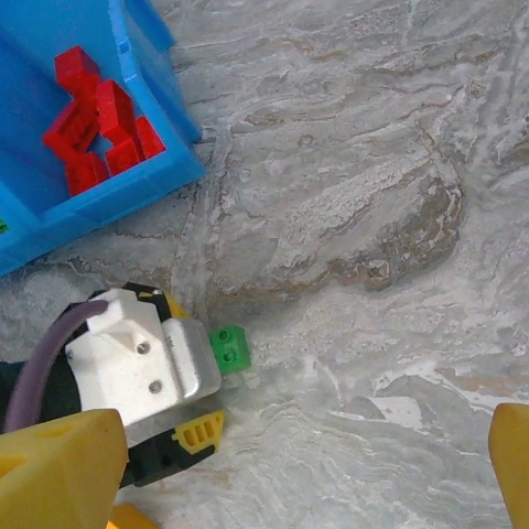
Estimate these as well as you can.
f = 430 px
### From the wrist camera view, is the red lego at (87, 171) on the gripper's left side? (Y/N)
Y

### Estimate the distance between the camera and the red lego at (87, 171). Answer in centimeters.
41.1

